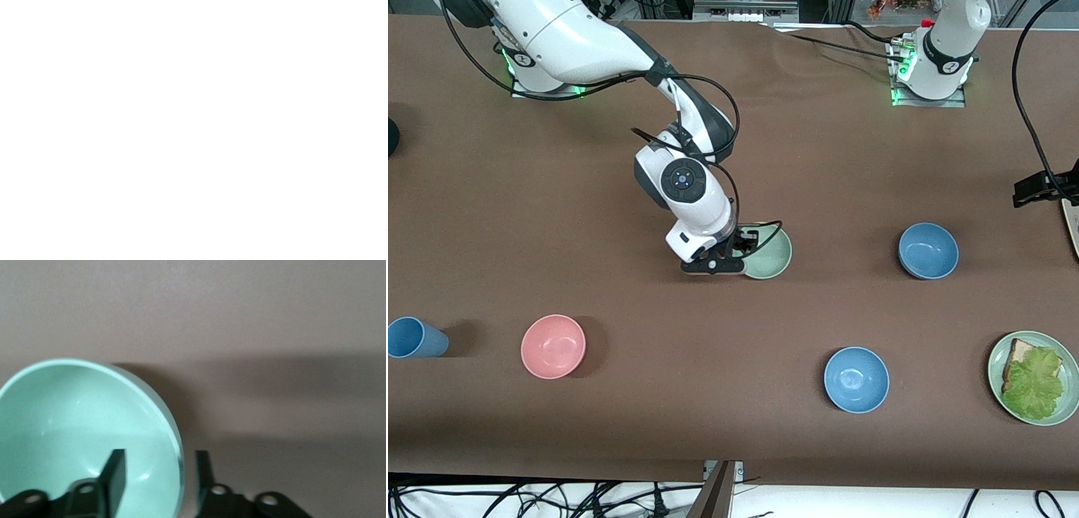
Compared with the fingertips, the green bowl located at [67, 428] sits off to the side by 72 millimeters to the left.
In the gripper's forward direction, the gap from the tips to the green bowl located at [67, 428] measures 52 millimeters.
